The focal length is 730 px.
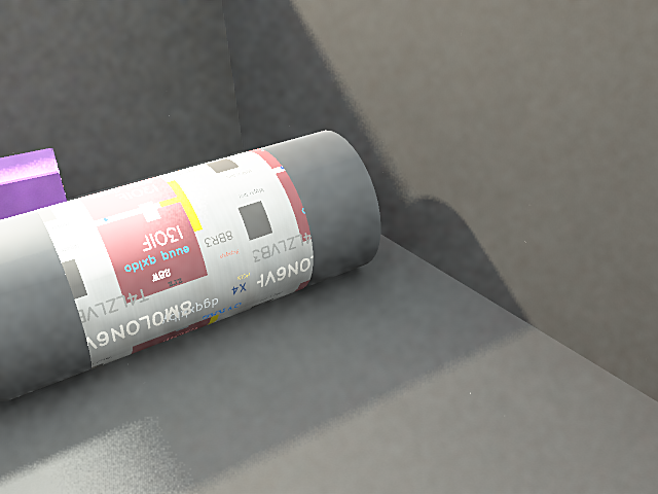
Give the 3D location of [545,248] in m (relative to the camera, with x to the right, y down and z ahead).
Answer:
(0.095, 0.001, 0.319)

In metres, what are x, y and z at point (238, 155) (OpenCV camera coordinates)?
(-0.045, -0.045, 0.361)

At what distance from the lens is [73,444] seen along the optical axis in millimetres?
298

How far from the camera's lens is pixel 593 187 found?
0.284 meters

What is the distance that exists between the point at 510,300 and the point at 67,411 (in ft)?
0.684

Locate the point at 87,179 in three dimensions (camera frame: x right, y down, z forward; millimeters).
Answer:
(-175, -49, 533)

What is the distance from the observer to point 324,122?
18.03 inches

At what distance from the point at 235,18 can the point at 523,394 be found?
349 millimetres

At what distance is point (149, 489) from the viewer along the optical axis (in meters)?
0.272

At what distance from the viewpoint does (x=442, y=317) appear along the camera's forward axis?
355mm

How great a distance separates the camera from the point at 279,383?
0.321 meters

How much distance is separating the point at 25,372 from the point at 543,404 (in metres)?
0.211

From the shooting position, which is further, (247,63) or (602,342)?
(247,63)

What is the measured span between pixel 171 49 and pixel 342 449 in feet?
1.158

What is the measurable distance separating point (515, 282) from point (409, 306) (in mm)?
54

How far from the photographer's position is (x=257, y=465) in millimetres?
278

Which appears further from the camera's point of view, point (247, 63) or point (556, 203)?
point (247, 63)

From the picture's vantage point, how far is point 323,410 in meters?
0.303

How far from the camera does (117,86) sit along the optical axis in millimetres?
520

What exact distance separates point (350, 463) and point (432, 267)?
0.497 feet
